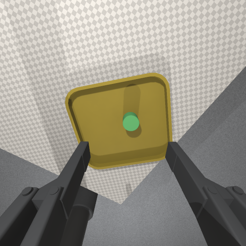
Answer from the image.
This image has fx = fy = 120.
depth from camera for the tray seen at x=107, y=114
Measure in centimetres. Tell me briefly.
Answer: The depth is 29.5 centimetres.
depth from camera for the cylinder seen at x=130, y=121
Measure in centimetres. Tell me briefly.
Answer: The depth is 26.5 centimetres.
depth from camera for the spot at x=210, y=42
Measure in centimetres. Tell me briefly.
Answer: The depth is 24.5 centimetres.
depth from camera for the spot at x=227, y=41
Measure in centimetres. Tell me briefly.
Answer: The depth is 24.4 centimetres.
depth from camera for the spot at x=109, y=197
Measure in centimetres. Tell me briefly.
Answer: The depth is 39.4 centimetres.
